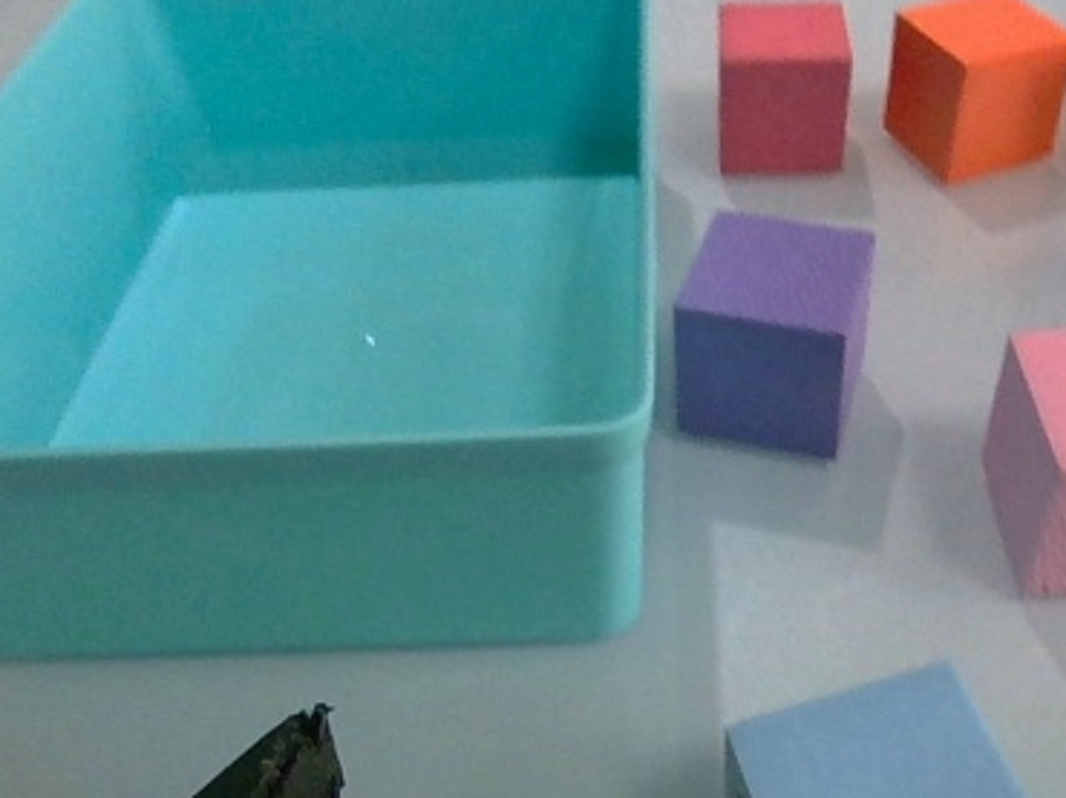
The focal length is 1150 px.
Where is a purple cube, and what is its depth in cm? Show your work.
Position in the image: (773, 295)
Endpoints: (753, 440), (784, 221)
Size in pixels = √((784 − 753)² + (440 − 221)²) = 221 px
True size ≈ 7.7 cm
Distance from the camera = focal length × true size / size in pixels = 1150 × 7.7 / 221 = 40.1 cm
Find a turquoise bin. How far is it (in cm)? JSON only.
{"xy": [249, 344], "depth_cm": 46.4}
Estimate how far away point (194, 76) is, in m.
0.534
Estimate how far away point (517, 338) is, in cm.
46.1
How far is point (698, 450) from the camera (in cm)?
41.7
